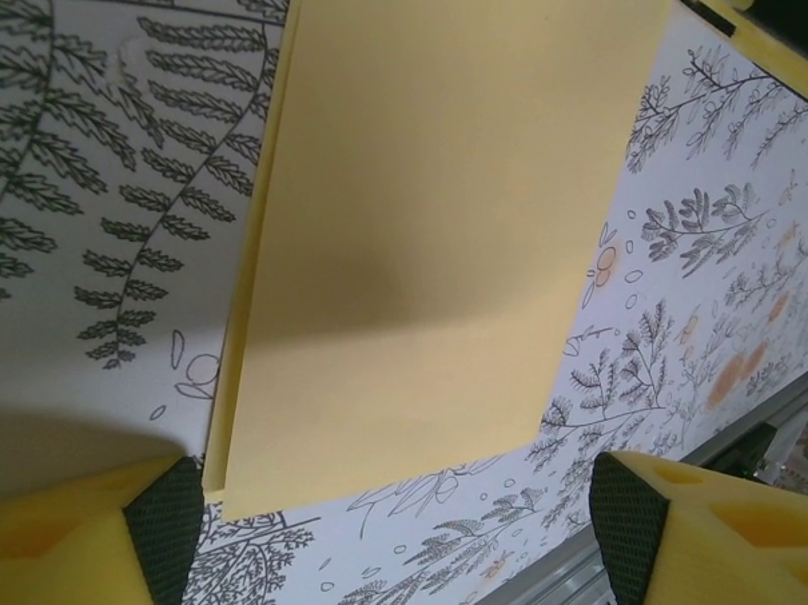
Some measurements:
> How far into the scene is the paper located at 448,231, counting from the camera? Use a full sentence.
The paper located at 448,231 sits 109 millimeters from the camera.
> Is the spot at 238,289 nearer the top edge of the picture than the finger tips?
Yes.
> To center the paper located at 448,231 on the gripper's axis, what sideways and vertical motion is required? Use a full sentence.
In the tool frame, pointing the fingers straight at the paper located at 448,231 calls for a shift of 11 millimeters to the right and 34 millimeters up.
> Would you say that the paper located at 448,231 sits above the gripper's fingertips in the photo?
Yes.
